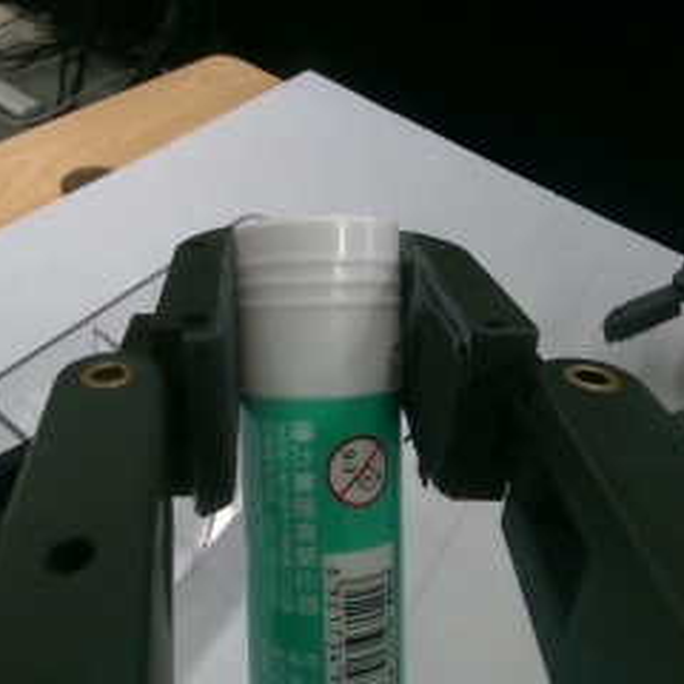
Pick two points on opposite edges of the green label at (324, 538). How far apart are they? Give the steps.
Actual size ≈ 2.0 cm
Edge pixels: (249, 538), (397, 538)
Apparent size = 397 - 249 = 148 px
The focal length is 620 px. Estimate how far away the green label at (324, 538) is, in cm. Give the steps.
Distance = focal length · actual size / apparent size = 620 · 2.0 / 148 = 8.4 cm
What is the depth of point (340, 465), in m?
0.078
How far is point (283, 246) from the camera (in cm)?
8.1
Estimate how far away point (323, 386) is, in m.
0.078
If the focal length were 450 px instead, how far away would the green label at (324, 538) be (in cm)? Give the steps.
Distance = focal length · actual size / apparent size = 450 · 2.0 / 148 = 6.1 cm
